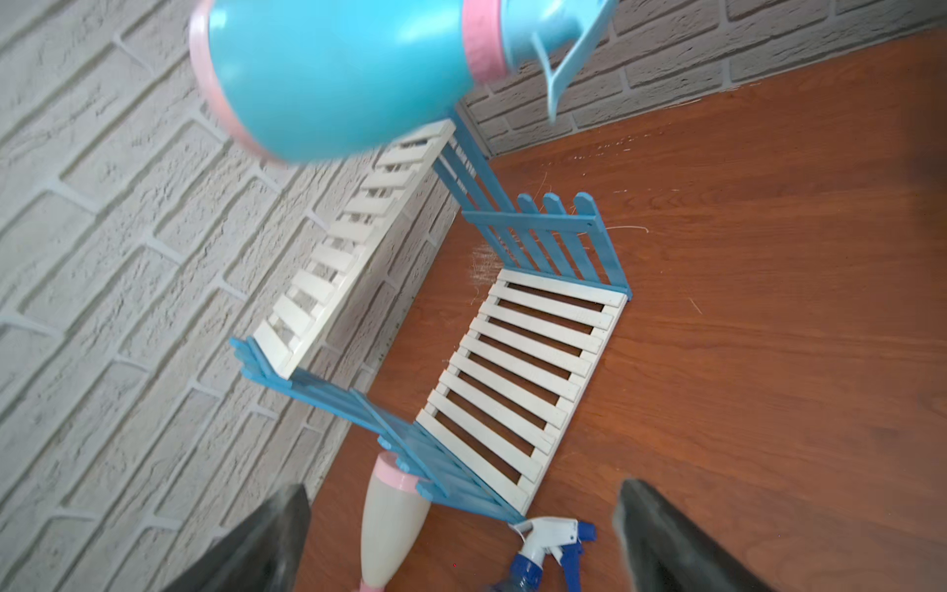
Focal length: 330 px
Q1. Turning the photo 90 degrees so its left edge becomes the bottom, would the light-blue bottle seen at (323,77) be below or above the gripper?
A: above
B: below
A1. B

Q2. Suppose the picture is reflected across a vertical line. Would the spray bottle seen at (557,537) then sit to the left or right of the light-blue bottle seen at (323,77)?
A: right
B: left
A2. B

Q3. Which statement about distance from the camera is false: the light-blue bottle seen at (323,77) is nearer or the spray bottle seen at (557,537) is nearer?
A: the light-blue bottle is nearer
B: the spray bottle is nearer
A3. B

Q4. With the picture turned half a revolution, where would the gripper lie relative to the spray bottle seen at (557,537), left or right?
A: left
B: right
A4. B

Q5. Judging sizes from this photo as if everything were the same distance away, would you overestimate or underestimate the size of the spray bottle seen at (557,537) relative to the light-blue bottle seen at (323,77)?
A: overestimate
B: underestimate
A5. B

